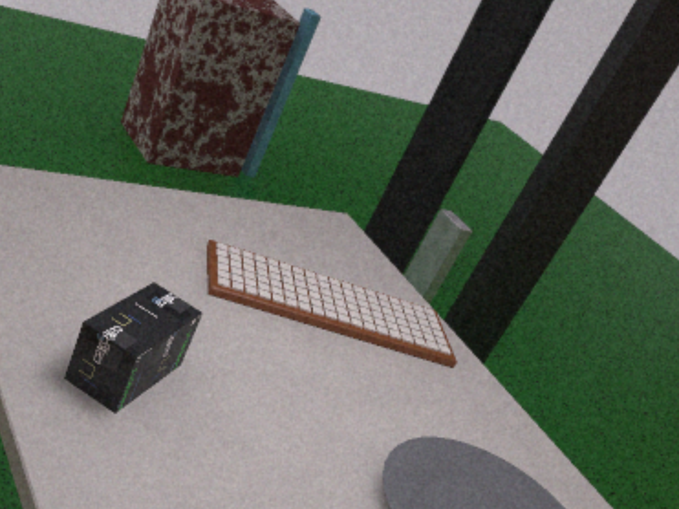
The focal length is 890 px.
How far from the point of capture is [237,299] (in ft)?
3.76

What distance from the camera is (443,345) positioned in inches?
49.60

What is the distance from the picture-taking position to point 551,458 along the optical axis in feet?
3.78

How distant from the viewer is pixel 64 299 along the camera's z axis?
99.2cm

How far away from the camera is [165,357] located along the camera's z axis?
0.91m
